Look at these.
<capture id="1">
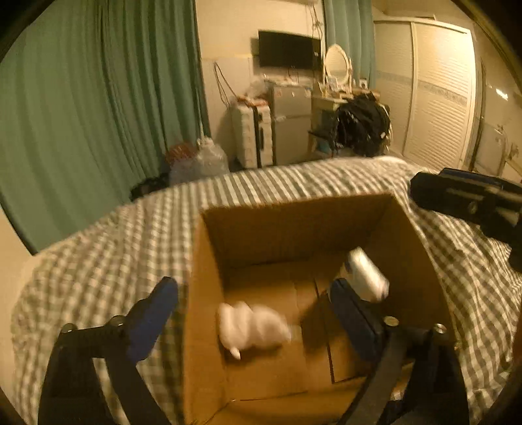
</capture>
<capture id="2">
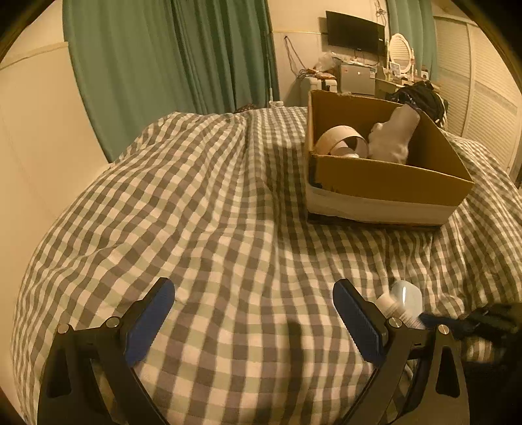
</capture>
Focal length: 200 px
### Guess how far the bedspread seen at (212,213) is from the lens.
20.3 cm

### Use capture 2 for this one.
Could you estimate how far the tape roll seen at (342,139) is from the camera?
22.6 cm

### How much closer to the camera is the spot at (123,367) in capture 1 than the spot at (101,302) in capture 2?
4.5 cm

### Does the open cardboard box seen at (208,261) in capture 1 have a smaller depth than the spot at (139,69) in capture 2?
yes

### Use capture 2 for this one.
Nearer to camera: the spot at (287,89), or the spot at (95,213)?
the spot at (95,213)

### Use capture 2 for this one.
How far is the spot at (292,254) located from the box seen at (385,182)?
12.3 cm

